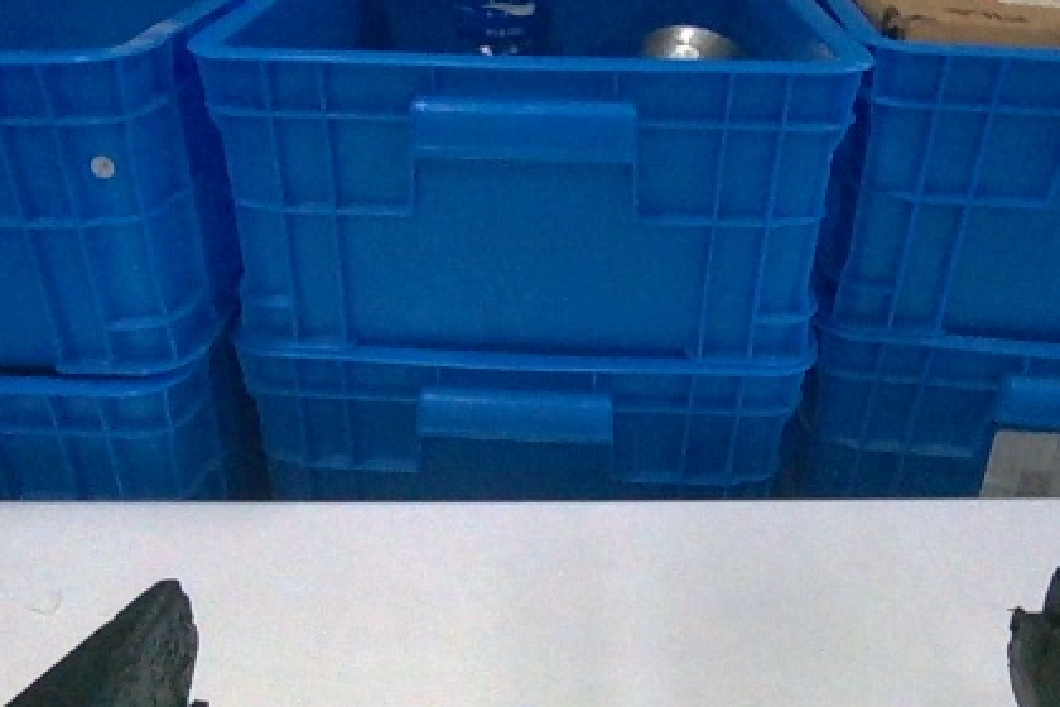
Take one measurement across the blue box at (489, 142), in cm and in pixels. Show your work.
Actual span ≈ 28.6 cm
Opposite edges: (225, 142), (836, 142)
Apparent span = 836 - 225 = 611 px
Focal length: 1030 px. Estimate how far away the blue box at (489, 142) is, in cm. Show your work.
Depth = focal length · actual span / apparent span = 1030 · 28.6 / 611 = 48.2 cm
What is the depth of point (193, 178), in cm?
49.3
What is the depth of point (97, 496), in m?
0.537
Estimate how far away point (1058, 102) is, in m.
0.489
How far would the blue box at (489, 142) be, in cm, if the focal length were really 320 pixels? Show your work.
Depth = focal length · actual span / apparent span = 320 · 28.6 / 611 = 15.0 cm
